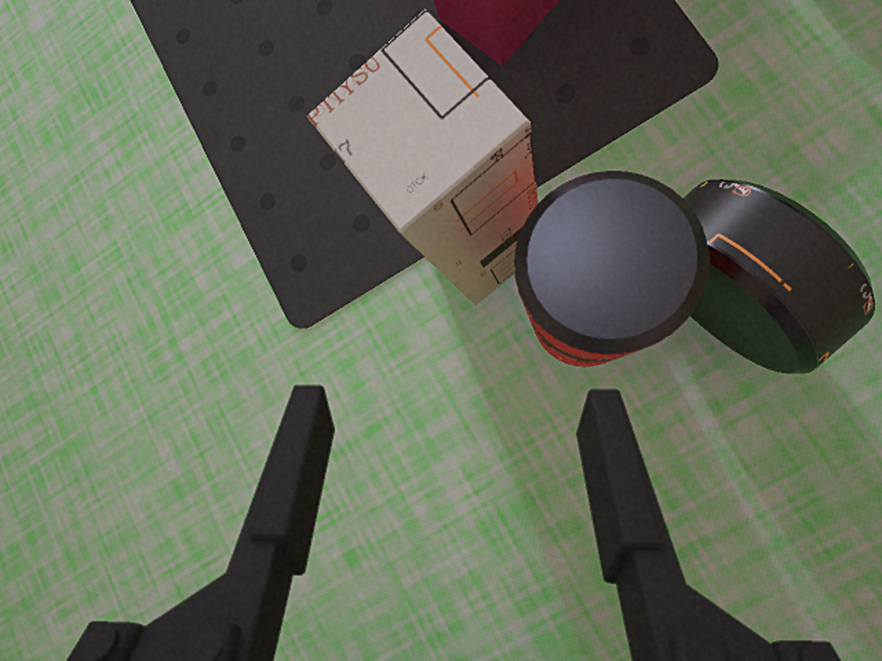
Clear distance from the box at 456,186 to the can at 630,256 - 1.4 cm
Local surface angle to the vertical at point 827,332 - 46°
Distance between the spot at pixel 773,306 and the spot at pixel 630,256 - 7.5 cm
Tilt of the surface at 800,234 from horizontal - 3°
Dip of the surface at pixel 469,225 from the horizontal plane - 90°
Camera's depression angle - 77°
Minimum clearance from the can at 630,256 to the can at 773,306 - 1.0 cm
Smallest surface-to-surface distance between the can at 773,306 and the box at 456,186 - 4.6 cm
